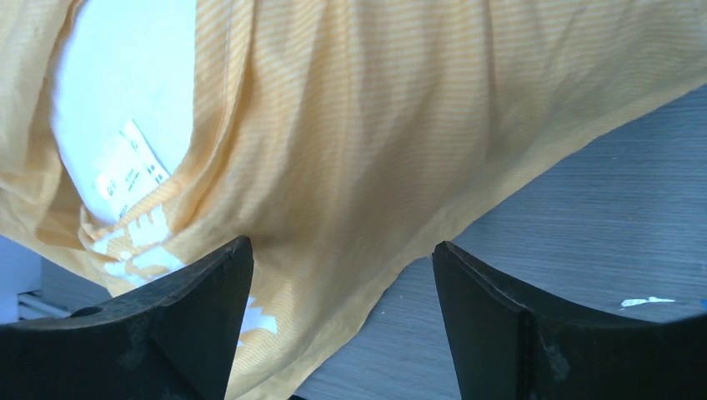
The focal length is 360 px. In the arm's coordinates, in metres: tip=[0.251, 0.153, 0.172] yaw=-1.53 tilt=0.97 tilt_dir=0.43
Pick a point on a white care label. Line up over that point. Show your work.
White care label: at (138, 179)
Going straight down, the gripper lands at: (345, 247)
Offset right in the image ≈ -0.083 m
Offset up in the image ≈ 0.028 m
Image right, in the arm's axes = (cos(yaw), sin(yaw)) = (cos(-1.53), sin(-1.53)) = (0.041, -0.999)
Image up, in the arm's axes = (-sin(yaw), cos(yaw)) = (0.999, 0.041)
Move = offset right × image right + offset up × image up = -0.083 × (0.041, -0.999) + 0.028 × (0.999, 0.041) = (0.025, 0.084) m
Target = tip + move = (0.251, 0.153) + (0.025, 0.084) = (0.276, 0.237) m
Distance to move = √(0.025² + 0.084²) = 0.088 m
Lined up before moving (within 0.02 m)? 0.088 ≥ 0.02, so no
